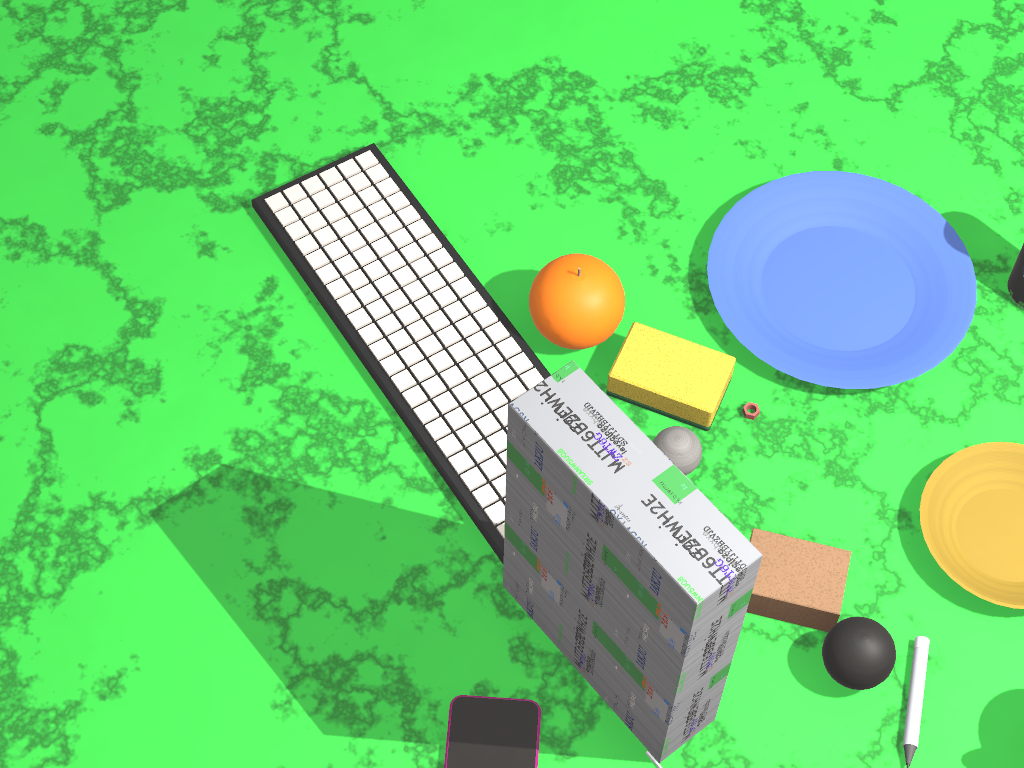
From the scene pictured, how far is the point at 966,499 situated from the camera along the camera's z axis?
59.71 inches

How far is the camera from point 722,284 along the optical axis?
5.300 feet

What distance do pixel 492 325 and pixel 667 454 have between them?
8.01 inches

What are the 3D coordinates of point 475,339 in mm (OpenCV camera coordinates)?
(-32, -39, 1580)

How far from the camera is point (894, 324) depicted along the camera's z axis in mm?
1612

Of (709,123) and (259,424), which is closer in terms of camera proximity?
(259,424)

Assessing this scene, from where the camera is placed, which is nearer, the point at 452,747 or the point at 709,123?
the point at 452,747

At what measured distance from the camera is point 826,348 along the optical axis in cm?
159.7

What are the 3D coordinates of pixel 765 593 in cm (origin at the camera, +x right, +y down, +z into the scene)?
(20.0, 16.6, 143.2)

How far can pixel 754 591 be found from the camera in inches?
56.42

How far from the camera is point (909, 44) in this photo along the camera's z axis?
1.80 m

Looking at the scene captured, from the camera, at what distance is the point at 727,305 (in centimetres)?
160.3

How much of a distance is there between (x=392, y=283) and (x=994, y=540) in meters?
0.56

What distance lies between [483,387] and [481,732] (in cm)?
30.9

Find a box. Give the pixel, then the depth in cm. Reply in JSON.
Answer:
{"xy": [798, 580], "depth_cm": 143.9}

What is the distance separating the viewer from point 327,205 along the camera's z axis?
5.444ft

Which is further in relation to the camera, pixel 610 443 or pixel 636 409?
pixel 636 409

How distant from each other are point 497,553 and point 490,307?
240 millimetres

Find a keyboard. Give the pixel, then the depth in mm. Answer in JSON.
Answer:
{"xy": [411, 319], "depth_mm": 1590}
